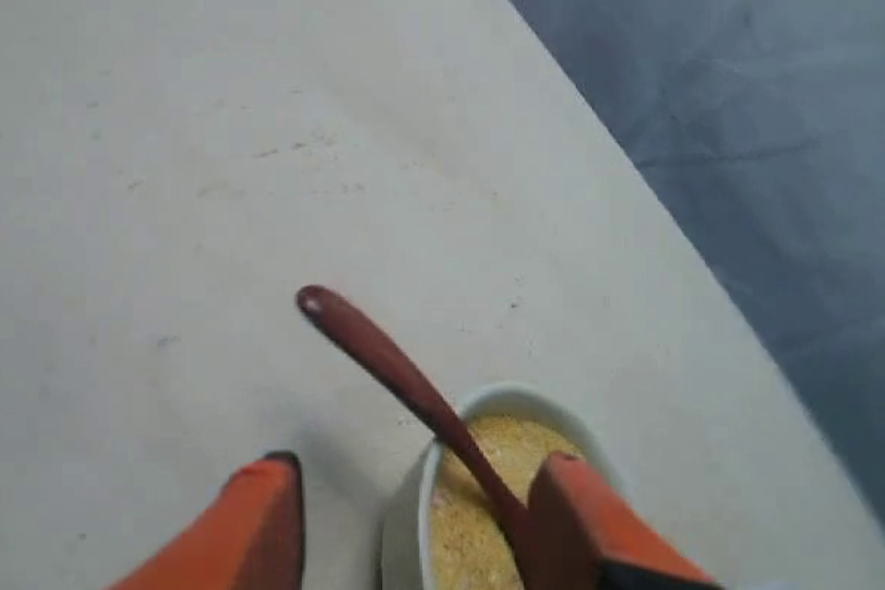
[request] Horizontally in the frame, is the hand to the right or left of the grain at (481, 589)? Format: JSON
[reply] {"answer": "left"}
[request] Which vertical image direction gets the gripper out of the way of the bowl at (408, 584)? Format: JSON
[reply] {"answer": "up"}
